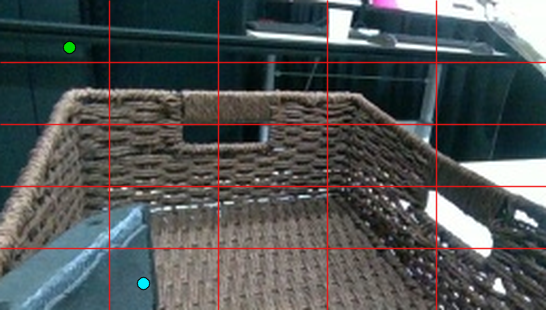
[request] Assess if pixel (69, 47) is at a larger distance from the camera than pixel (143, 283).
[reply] yep
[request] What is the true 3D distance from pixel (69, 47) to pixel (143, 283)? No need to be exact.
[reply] About 1299 mm, straight-line.
